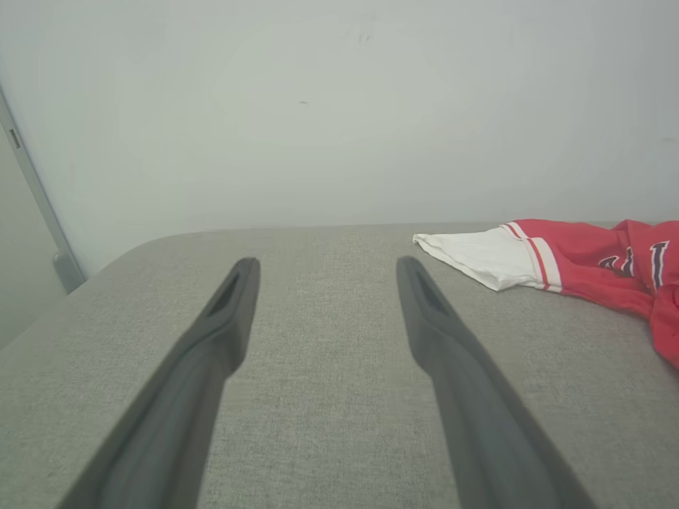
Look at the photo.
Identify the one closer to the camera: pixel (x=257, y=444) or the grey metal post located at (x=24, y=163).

Pixel (x=257, y=444)

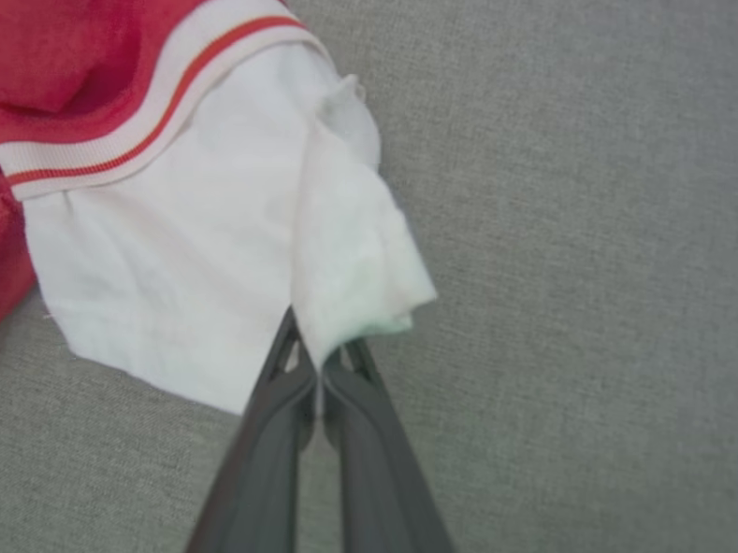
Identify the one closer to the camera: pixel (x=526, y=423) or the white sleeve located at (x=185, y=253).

The white sleeve located at (x=185, y=253)

